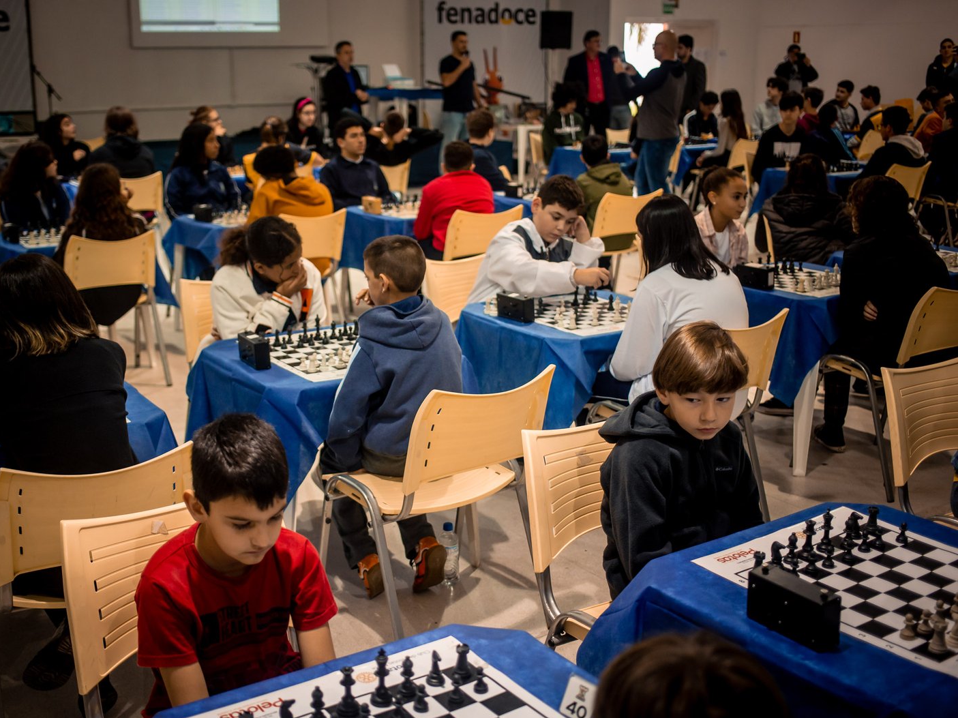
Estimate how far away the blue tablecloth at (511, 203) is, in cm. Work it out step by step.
Endpoints: (494, 201), (530, 209)
Physical size ≈ 26.3 cm
Size in pixels = √((530 − 494)² + (209 − 201)²) = 37 px
Focal length ≈ 980 px
Depth = focal length × physical size ÷ size in pixels = 980 × 26.3 ÷ 37 = 696.6 cm
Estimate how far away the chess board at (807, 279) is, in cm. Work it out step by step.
Endpoints: (774, 280), (840, 282)
Physical size ≈ 30.2 cm
Size in pixels = √((840 − 774)² + (282 − 280)²) = 66 px
Depth = focal length × physical size ÷ size in pixels = 980 × 30.2 ÷ 66 = 448.4 cm
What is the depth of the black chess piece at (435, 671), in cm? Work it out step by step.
Endpoints: (436, 650), (428, 685)
Physical size ≈ 5.5 cm
Size in pixels = √((436 − 428)² + (685 − 650)²) = 36 px
Depth = focal length × physical size ÷ size in pixels = 980 × 5.5 ÷ 36 = 149.7 cm
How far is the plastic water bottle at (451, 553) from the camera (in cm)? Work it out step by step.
Endpoints: (445, 521), (453, 584)
Physical size ≈ 21.8 cm
Size in pixels = √((453 − 445)² + (584 − 521)²) = 64 px
Depth = focal length × physical size ÷ size in pixels = 980 × 21.8 ÷ 64 = 333.8 cm
